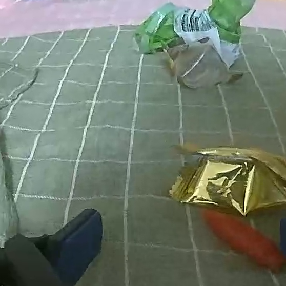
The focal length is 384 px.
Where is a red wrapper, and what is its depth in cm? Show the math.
Location: (243, 244)
Edge pixels: (233, 251), (251, 226)
Apparent span = sqrt((251 - 233)**2 + (251 - 226)**2) = 31 px
Real span ~ 1.4 cm
Distance = focal length * real span / apparent span = 384 * 1.4 / 31 = 17.3 cm
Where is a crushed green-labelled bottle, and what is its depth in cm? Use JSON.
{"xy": [197, 37], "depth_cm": 29.9}
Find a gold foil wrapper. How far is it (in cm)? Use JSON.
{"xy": [241, 182], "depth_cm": 18.3}
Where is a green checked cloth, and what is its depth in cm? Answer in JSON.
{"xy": [105, 118], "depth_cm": 24.7}
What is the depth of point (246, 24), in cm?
42.1
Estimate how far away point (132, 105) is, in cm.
26.2
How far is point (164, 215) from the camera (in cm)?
18.0
